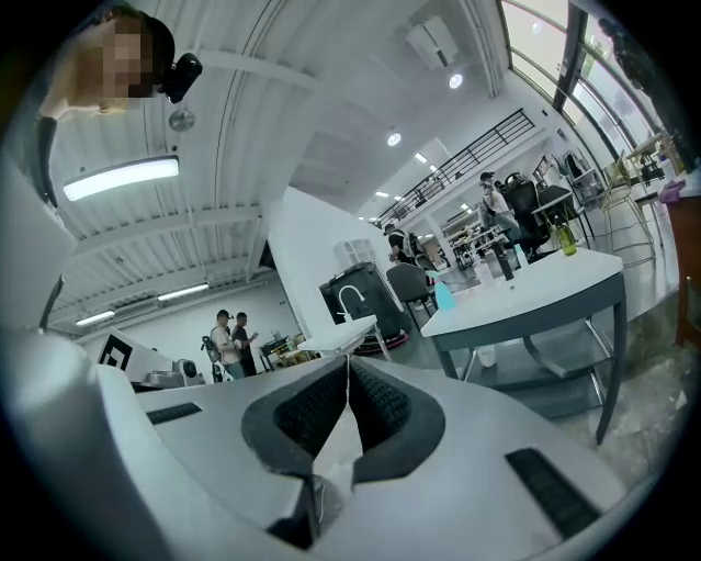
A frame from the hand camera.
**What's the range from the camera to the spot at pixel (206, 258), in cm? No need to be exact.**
271 cm.

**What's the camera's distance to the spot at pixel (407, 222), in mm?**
6078 mm.

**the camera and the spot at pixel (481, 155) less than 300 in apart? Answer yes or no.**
Yes.

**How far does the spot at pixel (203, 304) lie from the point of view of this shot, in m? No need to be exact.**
3.50 m.

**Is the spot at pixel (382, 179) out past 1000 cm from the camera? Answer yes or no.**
No.

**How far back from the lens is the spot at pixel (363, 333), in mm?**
1234 mm.

